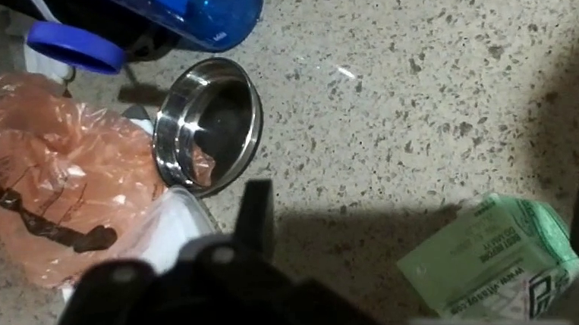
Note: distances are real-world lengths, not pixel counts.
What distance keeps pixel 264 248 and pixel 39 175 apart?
0.443m

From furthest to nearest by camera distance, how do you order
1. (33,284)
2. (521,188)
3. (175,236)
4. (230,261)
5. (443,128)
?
(33,284) > (175,236) > (443,128) > (521,188) > (230,261)

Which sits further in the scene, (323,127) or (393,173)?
(323,127)

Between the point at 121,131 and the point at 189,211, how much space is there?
113 millimetres

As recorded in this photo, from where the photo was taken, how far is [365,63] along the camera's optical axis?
43.7cm

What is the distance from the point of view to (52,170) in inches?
20.56

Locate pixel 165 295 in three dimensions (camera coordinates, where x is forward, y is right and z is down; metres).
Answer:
(0.113, -0.024, 0.026)

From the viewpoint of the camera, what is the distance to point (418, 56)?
16.11 inches

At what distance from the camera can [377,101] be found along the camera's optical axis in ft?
1.389

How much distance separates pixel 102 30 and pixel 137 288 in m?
0.490

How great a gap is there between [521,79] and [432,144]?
0.073m

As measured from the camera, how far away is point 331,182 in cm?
43.4

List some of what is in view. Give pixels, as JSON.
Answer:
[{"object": "juice box", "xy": [488, 260]}]

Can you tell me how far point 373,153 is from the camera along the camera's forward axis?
0.416 meters

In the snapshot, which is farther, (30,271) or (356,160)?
(30,271)

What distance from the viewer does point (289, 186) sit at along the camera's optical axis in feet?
1.510

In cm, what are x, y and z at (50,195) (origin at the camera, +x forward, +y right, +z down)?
(51.7, -21.5, 3.0)

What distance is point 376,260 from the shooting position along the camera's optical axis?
0.397 metres
